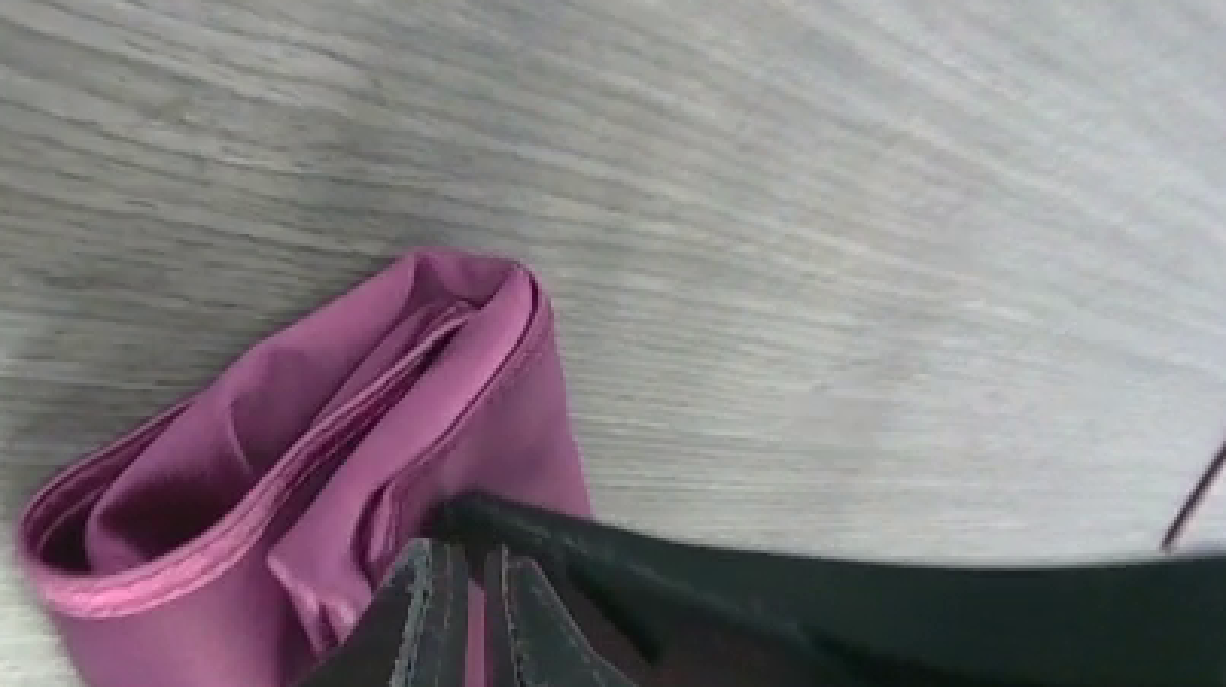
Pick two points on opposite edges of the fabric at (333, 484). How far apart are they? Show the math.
True size ≈ 8.6 cm
Edges: (71, 651), (551, 346)
Size in the image = √((551 − 71)² + (651 − 346)²) = 569 px
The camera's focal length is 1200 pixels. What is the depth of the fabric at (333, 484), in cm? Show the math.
Depth = focal length × true size / size in the image = 1200 × 8.6 / 569 = 18.1 cm
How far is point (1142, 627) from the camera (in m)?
0.140
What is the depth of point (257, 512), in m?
0.170
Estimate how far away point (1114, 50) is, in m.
0.311
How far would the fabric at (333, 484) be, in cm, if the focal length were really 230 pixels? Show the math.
Depth = focal length × true size / size in the image = 230 × 8.6 / 569 = 3.5 cm
